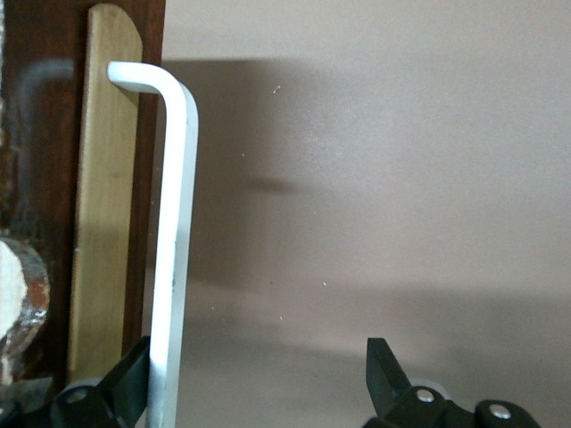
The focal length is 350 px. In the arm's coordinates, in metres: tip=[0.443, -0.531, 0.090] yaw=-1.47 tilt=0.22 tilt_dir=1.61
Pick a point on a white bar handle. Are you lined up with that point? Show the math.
White bar handle: pixel (134, 76)
Where the gripper would land: (303, 289)
Gap right in the image ≈ -0.039 m
Gap up in the image ≈ 0.119 m
Image right, in the arm's axes = (cos(yaw), sin(yaw)) = (cos(-1.47), sin(-1.47)) = (0.101, -0.995)
Image up, in the arm's axes = (-sin(yaw), cos(yaw)) = (0.995, 0.101)
Move = gap right × image right + gap up × image up = -0.039 × (0.101, -0.995) + 0.119 × (0.995, 0.101) = (0.114, 0.051) m
Target = tip + move = (0.443, -0.531) + (0.114, 0.051) = (0.557, -0.480) m
Distance to move = √(0.114² + 0.051²) = 0.125 m
Lined up (within 0.02 m)? 0.125 ≥ 0.02, so no
